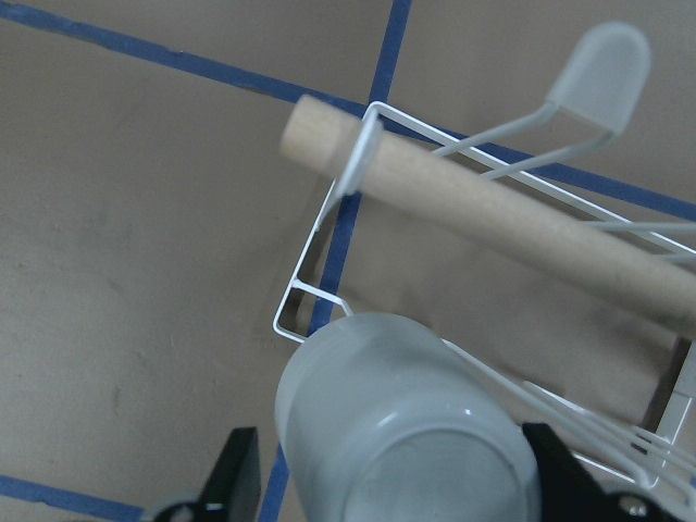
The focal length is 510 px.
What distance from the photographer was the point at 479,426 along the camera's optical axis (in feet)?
0.386

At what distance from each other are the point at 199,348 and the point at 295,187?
0.099 metres

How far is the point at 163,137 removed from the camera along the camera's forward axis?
265 millimetres

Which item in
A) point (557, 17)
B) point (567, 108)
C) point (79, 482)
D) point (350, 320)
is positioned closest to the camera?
point (567, 108)

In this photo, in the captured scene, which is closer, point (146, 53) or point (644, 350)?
point (146, 53)

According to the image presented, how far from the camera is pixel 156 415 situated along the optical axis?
10.41 inches

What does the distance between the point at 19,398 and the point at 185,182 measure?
14.0 centimetres

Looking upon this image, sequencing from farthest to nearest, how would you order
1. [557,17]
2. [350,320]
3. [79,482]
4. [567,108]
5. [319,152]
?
[557,17] → [79,482] → [350,320] → [567,108] → [319,152]

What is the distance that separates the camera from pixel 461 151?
0.271 meters

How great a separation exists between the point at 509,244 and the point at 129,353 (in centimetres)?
22.3

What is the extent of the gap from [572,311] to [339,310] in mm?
130

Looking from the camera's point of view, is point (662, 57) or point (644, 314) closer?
point (644, 314)

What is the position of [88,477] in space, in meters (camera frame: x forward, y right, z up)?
(0.261, -0.136, -0.113)

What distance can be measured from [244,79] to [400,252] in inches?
4.90

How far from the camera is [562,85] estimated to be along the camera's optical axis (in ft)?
0.406

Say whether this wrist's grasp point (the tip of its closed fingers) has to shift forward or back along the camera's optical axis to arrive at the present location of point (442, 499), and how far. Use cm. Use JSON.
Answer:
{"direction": "back", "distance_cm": 4.2}

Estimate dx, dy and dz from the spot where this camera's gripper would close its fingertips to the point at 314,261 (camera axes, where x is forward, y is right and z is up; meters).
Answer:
(0.110, -0.031, 0.057)

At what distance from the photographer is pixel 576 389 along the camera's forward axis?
0.282m

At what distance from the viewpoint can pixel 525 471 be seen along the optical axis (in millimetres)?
123

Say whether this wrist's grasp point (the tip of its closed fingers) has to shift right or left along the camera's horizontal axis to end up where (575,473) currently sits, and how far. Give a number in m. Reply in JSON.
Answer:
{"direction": "right", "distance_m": 0.041}

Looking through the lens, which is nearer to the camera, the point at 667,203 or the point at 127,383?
the point at 127,383

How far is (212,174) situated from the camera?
0.267m

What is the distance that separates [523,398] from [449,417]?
0.181 meters

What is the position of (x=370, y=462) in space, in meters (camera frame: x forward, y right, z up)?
(0.116, 0.005, -0.046)

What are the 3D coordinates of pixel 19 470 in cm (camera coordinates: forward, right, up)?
(25.9, -17.1, -10.8)

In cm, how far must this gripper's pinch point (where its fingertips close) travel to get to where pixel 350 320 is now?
4.0

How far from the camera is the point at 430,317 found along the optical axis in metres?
0.276
